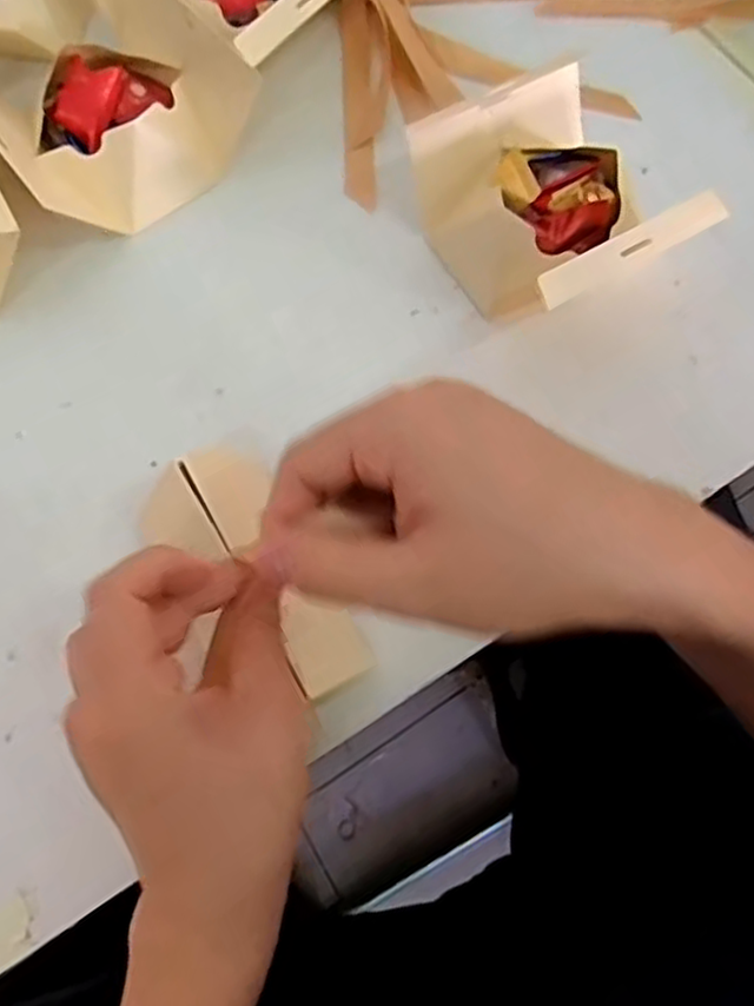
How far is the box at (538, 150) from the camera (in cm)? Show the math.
Endpoints: (474, 306), (715, 194)
Physical span ≈ 16.0 cm
Span in pixels = √((715 - 474)² + (306 - 194)²) = 266 px
Focal length ≈ 800 px
Distance = focal length × physical span / span in pixels = 800 × 16.0 / 266 = 48.1 cm
